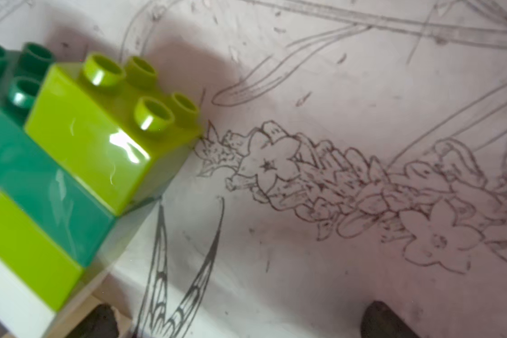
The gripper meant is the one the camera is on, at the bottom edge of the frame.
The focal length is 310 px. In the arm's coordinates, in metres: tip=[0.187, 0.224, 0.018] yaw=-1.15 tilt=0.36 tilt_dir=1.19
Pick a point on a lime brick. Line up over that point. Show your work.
Lime brick: at (120, 132)
Where the gripper would land: (249, 296)
Error right in the image: about -0.022 m
Error up in the image: about 0.058 m
Image right, in the arm's axes = (cos(yaw), sin(yaw)) = (cos(-1.15), sin(-1.15)) = (0.408, -0.913)
Image up, in the arm's axes = (-sin(yaw), cos(yaw)) = (0.913, 0.408)
Move = error right * image right + error up * image up = -0.022 * (0.408, -0.913) + 0.058 * (0.913, 0.408) = (0.044, 0.044) m
Target = tip + move = (0.187, 0.224) + (0.044, 0.044) = (0.231, 0.268) m
Distance to move = sqrt(0.044^2 + 0.044^2) = 0.062 m
Lined up before moving (within 0.02 m)? 0.062 >= 0.02, so no
